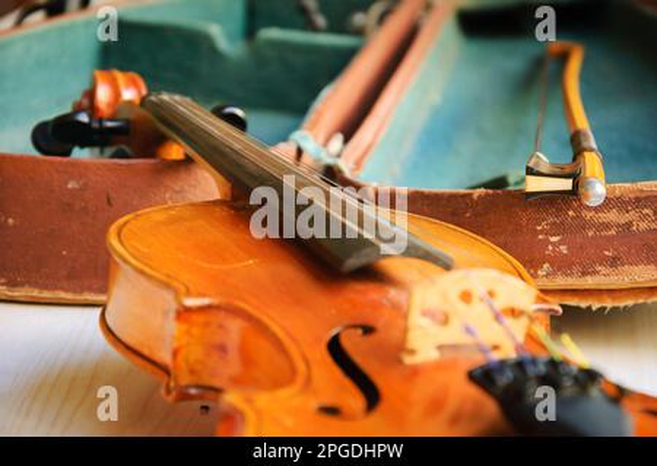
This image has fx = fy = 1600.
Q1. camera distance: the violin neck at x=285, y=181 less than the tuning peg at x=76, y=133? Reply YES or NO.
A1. YES

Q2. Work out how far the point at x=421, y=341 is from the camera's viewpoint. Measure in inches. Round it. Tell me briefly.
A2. From where the picture was taken, the point at x=421, y=341 is about 22 inches away.

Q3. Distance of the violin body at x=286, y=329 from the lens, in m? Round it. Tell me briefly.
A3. The violin body at x=286, y=329 has a depth from the camera of 0.56 metres.

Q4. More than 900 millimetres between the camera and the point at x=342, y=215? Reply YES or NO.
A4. NO

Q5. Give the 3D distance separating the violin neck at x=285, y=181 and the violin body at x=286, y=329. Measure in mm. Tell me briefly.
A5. Straight-line distance, the violin neck at x=285, y=181 to the violin body at x=286, y=329: 97 millimetres.

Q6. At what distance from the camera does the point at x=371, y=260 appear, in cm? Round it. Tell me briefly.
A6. The camera is separated from the point at x=371, y=260 by 60 centimetres.

